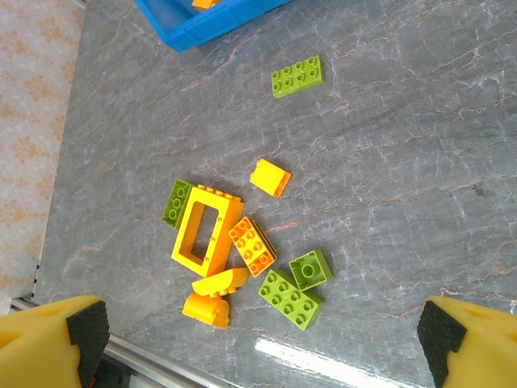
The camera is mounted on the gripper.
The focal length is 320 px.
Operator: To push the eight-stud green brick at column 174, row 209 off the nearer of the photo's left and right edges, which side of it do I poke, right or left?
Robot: right
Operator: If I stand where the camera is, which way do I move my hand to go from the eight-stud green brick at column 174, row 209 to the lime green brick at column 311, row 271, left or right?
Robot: right
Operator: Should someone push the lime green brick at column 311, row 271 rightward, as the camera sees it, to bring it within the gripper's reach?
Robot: no
